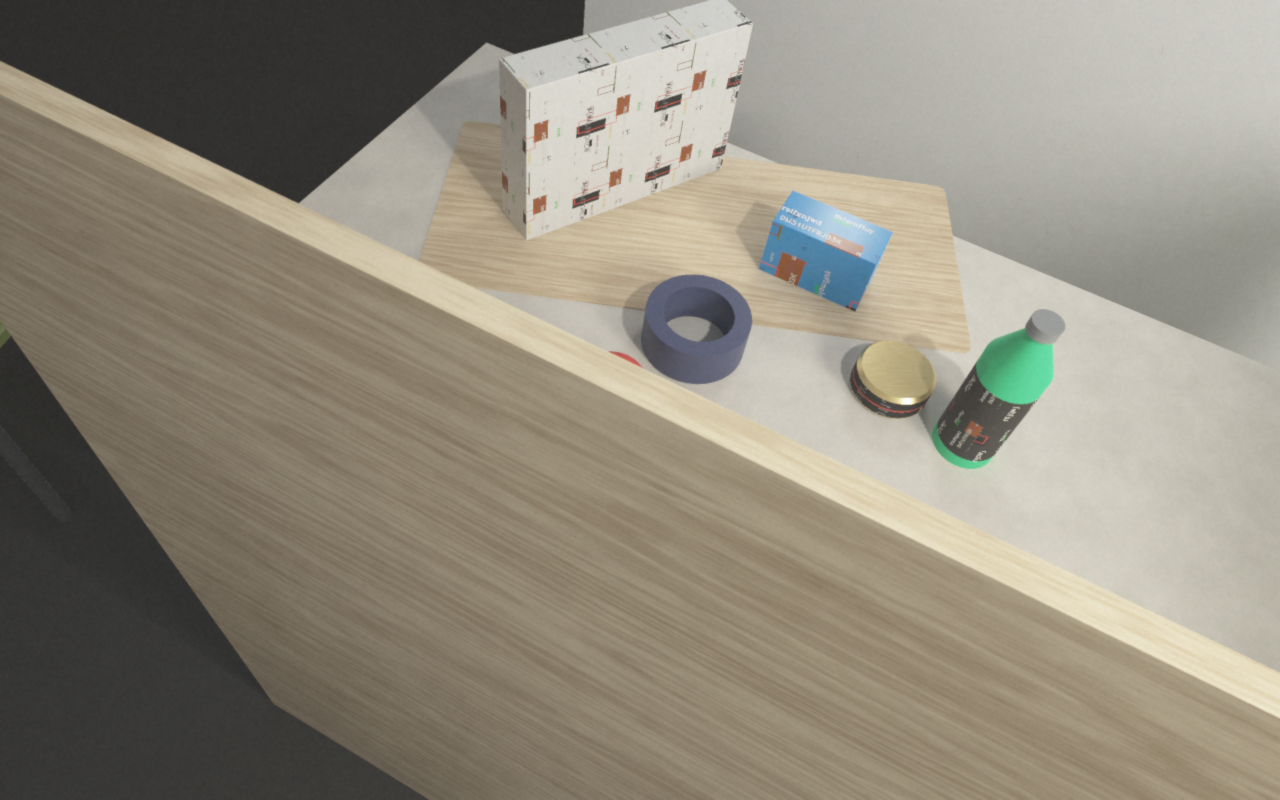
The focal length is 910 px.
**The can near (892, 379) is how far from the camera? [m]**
0.952

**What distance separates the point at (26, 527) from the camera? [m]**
1.782

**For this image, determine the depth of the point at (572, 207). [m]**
1.064

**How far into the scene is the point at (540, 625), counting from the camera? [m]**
0.688

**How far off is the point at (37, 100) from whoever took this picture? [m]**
0.495

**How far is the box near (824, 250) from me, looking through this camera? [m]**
1.005

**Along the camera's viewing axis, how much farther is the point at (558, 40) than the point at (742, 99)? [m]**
1.381

